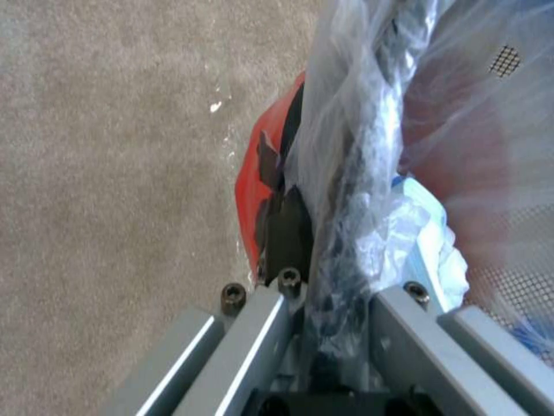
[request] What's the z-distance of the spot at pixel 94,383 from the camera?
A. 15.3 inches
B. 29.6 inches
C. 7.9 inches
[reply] A
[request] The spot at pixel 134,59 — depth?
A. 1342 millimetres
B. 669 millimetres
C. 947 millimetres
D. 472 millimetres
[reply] D
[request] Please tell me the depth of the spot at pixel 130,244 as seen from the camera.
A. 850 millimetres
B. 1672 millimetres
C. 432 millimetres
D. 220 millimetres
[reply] C
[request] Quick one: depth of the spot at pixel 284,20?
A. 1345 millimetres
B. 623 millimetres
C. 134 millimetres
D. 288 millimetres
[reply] B
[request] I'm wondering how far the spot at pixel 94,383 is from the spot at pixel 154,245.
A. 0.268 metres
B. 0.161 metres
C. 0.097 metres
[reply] B
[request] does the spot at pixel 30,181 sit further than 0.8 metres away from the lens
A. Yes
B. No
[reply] B
